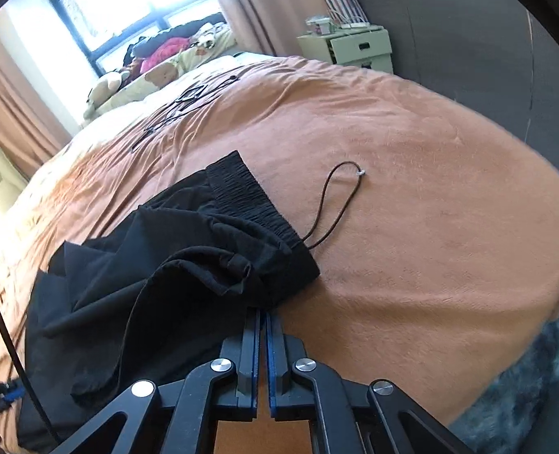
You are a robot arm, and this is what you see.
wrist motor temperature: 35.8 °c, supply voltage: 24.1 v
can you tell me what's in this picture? a black gripper is at a piece of dark clothing with a drawstring, lying on a bed with a peach-orange cover, with a window, curtains and a small pale green cabinet in the background.
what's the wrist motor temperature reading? it's reading 35.8 °c.
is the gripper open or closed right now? it looks closed, or very nearly so.
the depth at the dark drawstring located at column 334, row 204? Give it in inches. No need to be exact. About 9 inches.
